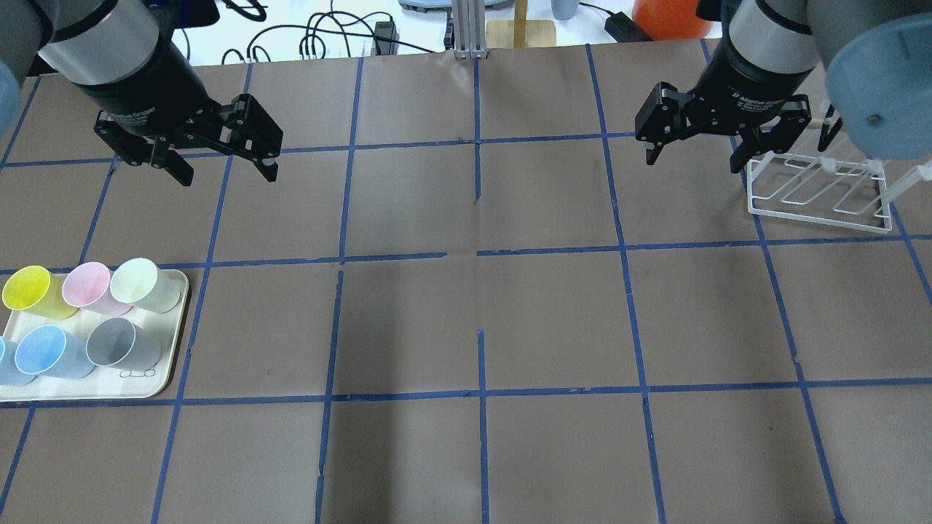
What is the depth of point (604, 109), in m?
0.993
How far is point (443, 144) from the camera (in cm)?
98.3
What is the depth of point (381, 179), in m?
0.956
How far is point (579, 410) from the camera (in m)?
0.769
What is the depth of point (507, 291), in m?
0.854
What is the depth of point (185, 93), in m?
0.401
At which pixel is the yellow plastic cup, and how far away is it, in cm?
(30, 288), 84.8 cm
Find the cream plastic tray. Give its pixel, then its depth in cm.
(98, 383), 82.9 cm
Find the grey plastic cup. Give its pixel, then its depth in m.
(116, 342), 0.811 m
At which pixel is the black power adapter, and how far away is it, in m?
(623, 29), 1.154 m
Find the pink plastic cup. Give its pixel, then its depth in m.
(87, 286), 0.851 m
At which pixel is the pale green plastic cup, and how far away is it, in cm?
(137, 282), 84.8 cm
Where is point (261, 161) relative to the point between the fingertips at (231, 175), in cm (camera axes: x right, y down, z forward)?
4.6, -0.7, -3.6
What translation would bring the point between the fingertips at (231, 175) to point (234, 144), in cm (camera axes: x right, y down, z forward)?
3.4, -1.6, -6.8
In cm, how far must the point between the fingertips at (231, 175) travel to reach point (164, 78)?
15.9
